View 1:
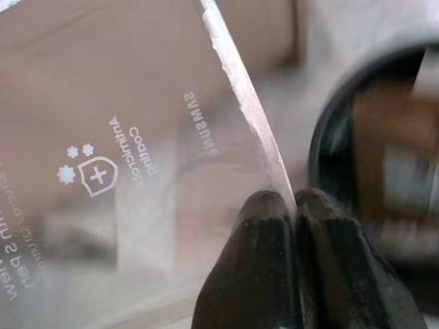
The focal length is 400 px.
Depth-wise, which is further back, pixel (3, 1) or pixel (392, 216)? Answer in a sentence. Pixel (392, 216) is farther.
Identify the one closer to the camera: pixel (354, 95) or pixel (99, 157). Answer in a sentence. Pixel (99, 157) is nearer the lens.
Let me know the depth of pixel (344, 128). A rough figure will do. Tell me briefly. Close to 0.47 m.
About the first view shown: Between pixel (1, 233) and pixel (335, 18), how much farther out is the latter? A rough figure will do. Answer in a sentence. My estimate is 0.61 m.
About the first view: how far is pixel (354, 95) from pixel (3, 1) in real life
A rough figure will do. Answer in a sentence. It's about 0.37 m.
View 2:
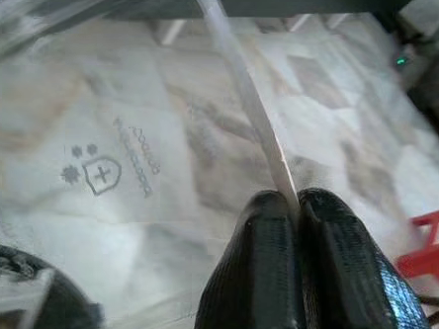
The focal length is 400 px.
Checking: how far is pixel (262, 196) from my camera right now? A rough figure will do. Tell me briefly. Roughly 0.08 m.
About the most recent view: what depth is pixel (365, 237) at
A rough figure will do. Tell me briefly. Depth: 0.07 m.
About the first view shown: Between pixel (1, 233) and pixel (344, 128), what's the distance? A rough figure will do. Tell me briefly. roughly 0.41 m
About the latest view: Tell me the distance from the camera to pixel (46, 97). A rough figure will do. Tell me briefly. Looks like 0.18 m.
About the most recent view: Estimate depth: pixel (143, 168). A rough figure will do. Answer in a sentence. It's 0.17 m away.
